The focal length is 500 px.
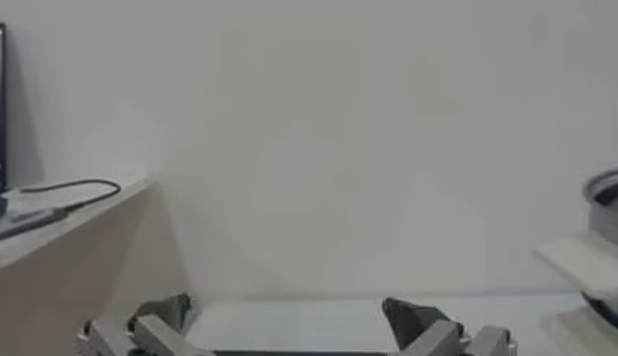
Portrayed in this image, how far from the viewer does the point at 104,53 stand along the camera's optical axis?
2.342ft

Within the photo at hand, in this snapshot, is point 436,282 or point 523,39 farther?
point 436,282

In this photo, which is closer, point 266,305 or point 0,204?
point 0,204

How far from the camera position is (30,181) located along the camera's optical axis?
0.757m

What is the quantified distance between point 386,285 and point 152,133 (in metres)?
0.408

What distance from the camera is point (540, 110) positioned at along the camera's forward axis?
0.661 metres

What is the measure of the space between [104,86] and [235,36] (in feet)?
0.705

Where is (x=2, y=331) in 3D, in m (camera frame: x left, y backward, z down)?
(0.536, -0.816, 0.267)

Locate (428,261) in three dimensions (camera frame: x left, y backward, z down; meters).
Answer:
(-0.166, -0.708, 0.117)

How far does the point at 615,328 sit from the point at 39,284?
79.8 cm

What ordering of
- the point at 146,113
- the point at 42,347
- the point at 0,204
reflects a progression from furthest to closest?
the point at 42,347 > the point at 146,113 > the point at 0,204

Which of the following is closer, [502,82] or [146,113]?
[502,82]

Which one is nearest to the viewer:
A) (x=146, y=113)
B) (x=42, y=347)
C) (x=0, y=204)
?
(x=0, y=204)

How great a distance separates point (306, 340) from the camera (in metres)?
0.625

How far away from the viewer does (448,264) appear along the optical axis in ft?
2.313

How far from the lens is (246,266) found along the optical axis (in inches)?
29.21

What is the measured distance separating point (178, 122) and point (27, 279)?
384mm

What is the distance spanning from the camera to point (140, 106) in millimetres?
721

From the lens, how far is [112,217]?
753 mm

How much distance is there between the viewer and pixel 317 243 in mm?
723

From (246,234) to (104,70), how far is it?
1.062 ft

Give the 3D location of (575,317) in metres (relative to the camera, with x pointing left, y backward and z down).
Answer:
(-0.191, -0.371, 0.100)

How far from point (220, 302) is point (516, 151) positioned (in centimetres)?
46.9
